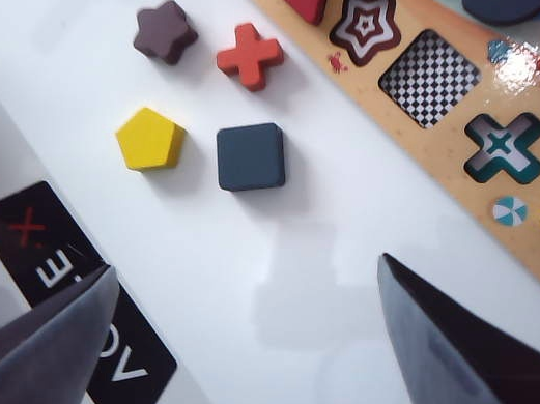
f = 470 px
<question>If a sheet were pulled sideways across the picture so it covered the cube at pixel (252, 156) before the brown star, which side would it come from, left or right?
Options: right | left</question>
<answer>right</answer>
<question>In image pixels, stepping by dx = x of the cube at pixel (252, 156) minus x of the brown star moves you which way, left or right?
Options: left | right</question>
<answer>right</answer>
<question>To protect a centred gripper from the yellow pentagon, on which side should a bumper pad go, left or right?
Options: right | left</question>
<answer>left</answer>
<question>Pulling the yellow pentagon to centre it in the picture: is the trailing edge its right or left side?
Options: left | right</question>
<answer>left</answer>
